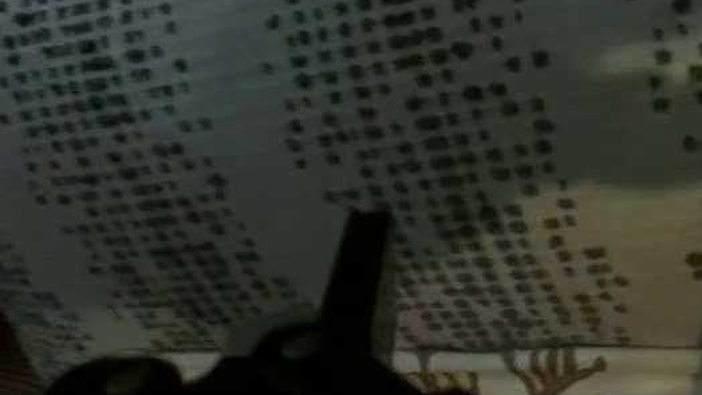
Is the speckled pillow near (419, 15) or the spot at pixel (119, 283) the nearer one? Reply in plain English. the speckled pillow near (419, 15)
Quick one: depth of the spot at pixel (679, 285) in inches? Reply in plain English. Around 11.8 inches.
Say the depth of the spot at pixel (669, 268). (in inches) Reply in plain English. Its depth is about 11.6 inches.
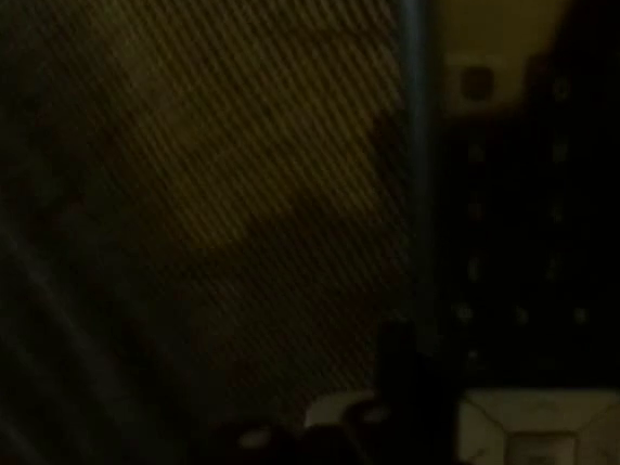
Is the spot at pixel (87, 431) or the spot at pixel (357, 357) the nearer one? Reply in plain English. the spot at pixel (357, 357)
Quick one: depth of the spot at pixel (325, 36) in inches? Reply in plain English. Around 12.1 inches.
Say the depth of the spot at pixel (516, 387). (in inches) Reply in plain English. Its depth is about 5.6 inches.
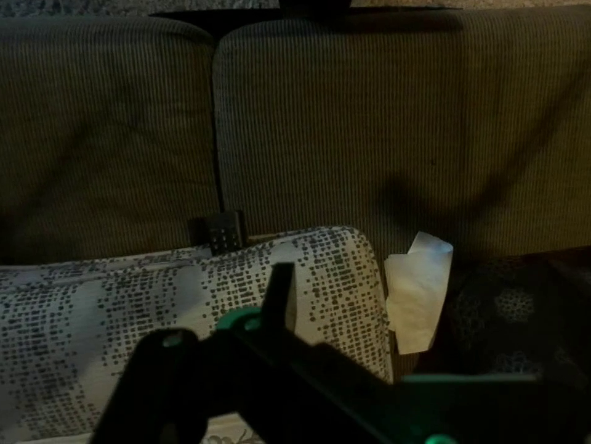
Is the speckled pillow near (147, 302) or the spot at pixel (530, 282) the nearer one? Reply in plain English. the speckled pillow near (147, 302)
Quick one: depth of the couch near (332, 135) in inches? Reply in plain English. Around 24.3 inches.
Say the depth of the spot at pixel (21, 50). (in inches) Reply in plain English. Its depth is about 24.5 inches.
